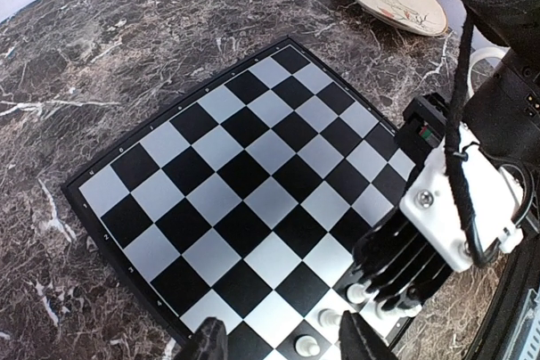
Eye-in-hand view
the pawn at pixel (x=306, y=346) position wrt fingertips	1.9 cm right, 10.8 cm down, 6.1 cm forward.
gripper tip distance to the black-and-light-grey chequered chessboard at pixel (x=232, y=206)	14.6 cm.
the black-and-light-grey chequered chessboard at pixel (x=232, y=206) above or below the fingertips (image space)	Above.
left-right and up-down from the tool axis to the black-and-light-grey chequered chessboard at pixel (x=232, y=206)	3.7 cm left, 3.5 cm down.
